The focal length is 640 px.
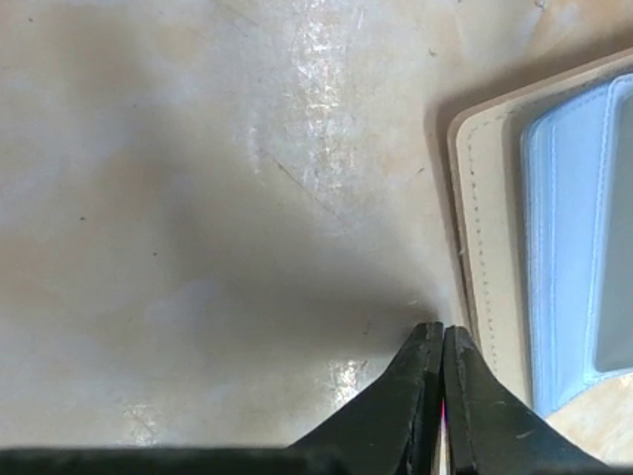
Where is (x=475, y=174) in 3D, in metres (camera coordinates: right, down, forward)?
(0.034, -0.013, 0.132)

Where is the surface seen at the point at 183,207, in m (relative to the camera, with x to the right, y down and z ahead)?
(-0.022, -0.005, 0.114)

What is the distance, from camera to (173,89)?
0.10 meters

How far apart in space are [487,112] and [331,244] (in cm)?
4.1

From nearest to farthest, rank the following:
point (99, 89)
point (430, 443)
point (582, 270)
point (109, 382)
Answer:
point (430, 443) < point (99, 89) < point (109, 382) < point (582, 270)

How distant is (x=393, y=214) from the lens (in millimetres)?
130

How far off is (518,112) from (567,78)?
1.4cm

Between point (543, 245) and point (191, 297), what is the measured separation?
3.13 inches

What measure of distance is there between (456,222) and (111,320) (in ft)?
0.23

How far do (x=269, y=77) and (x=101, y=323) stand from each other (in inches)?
2.00

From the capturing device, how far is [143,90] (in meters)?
0.10

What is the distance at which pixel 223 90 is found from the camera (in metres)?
0.11

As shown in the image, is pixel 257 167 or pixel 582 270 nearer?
pixel 257 167

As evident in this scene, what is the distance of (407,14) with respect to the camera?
4.48 inches

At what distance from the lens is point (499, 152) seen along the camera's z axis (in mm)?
132

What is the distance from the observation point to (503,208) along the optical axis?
0.14 m

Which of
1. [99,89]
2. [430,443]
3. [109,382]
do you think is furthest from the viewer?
[109,382]

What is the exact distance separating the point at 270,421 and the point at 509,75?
3.50 inches

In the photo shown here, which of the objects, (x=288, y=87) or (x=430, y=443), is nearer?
(x=430, y=443)

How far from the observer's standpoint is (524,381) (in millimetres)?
167

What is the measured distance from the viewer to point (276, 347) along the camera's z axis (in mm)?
133

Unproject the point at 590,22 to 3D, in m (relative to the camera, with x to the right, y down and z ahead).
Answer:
(0.058, -0.046, 0.129)
